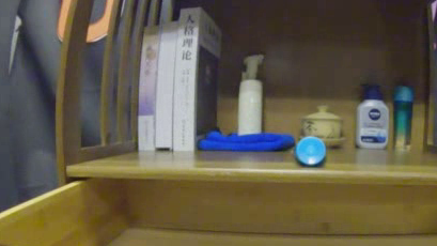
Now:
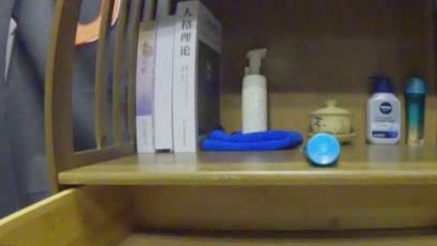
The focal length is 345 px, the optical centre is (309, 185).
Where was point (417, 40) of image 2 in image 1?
[407, 49]
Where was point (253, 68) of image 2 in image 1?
[250, 74]
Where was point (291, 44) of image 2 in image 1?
[287, 51]
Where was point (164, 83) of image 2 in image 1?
[165, 86]
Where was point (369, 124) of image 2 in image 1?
[358, 129]
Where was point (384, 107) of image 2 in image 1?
[373, 113]
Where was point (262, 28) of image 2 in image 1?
[260, 35]
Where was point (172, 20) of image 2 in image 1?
[175, 26]
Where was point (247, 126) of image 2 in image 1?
[242, 128]
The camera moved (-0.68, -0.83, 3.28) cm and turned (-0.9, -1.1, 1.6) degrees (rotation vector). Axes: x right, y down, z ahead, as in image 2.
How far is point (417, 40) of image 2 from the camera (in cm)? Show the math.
In image 1: (407, 49)
Lens distortion: too large to triangulate
Estimated depth ≈ 59.4 cm
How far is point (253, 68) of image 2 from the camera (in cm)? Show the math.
In image 1: (250, 74)
Lens distortion: too large to triangulate
Estimated depth ≈ 58.3 cm
